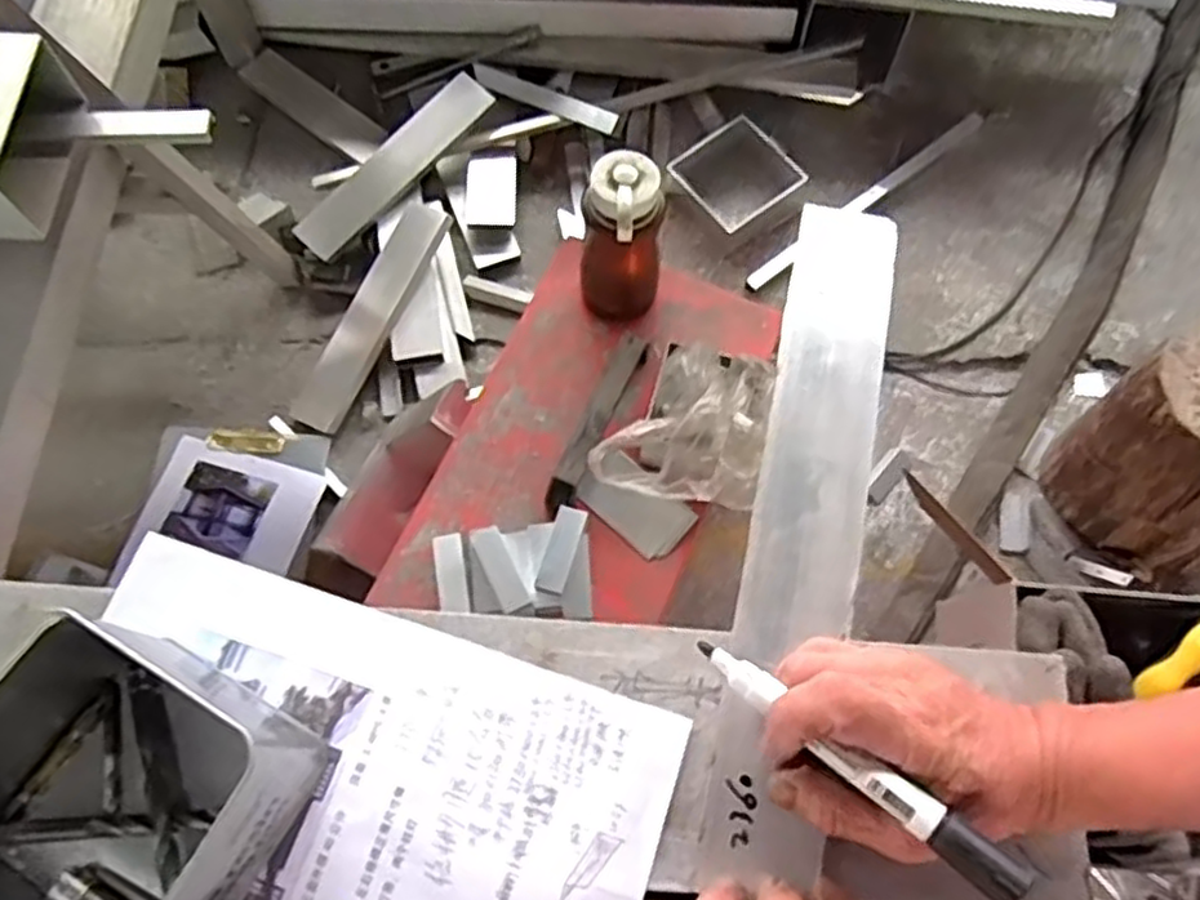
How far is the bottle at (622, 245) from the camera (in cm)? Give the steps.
Edges: (625, 148), (621, 321)
Actual size ~ 15.8 cm
Apparent size = sqrt((625 - 621)**2 + (321 - 148)**2) = 173 px
Focal length ~ 860 px
Distance = focal length * actual size / apparent size = 860 * 15.8 / 173 = 78.5 cm
